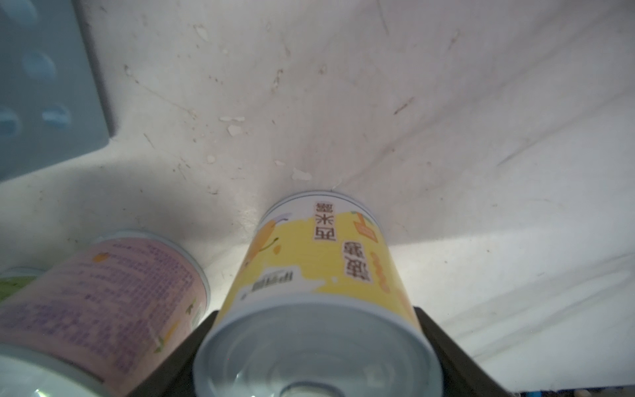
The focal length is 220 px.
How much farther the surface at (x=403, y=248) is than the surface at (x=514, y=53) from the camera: 0.04 meters.
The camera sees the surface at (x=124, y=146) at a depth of 0.11 meters.
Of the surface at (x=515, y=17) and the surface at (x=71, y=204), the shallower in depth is the surface at (x=515, y=17).
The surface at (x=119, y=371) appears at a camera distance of 0.08 meters.
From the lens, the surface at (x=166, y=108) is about 0.10 meters away.
